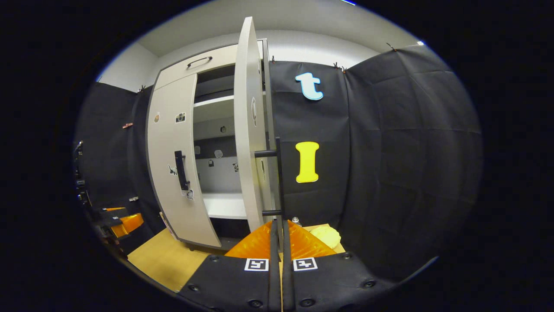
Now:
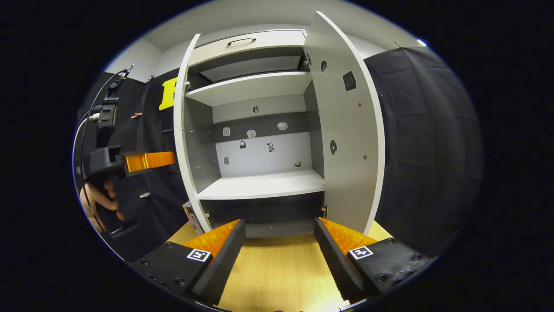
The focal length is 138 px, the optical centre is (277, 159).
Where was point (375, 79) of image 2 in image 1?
[363, 89]
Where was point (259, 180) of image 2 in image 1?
[220, 200]
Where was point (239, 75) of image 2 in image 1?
[211, 93]
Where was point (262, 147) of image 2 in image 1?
[229, 166]
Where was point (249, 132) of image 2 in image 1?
[216, 152]
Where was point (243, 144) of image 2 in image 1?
[211, 163]
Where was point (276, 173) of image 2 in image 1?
[240, 192]
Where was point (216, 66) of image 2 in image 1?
hidden
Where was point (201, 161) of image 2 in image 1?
hidden
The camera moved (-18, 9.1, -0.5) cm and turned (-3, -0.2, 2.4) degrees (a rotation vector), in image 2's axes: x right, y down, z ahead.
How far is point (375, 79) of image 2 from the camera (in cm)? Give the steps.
Match in image 1: (363, 89)
Lens distortion: too large to triangulate
Depth ≈ 71.5 cm
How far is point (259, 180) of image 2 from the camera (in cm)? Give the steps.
Match in image 1: (220, 200)
Lens distortion: too large to triangulate
Depth ≈ 61.5 cm
